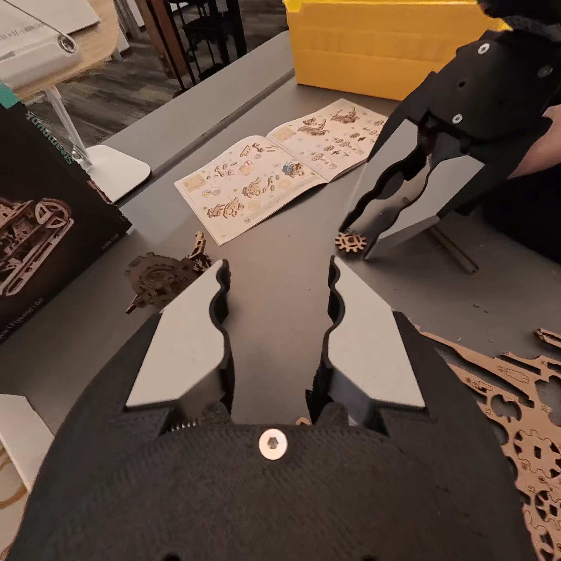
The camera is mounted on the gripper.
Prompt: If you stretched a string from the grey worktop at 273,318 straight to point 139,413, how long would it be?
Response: 5.8 inches.

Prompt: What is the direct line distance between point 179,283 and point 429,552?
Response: 6.9 inches.

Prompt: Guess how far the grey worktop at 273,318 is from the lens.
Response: 8.1 inches.

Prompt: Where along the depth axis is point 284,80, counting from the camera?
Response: 17.6 inches.

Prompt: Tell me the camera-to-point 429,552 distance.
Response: 1.5 inches.

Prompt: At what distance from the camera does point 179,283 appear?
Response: 6.9 inches.

